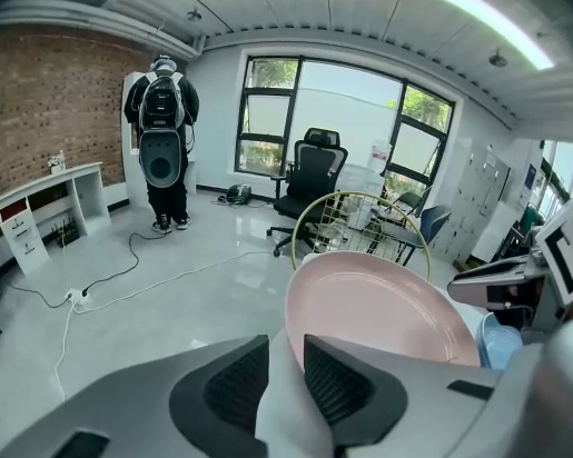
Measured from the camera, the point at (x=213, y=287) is 101 cm away.
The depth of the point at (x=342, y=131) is 252 cm.
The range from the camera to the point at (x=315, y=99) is 244 cm.
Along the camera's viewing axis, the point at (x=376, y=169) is 212 cm out.
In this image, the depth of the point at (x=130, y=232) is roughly 140 cm.
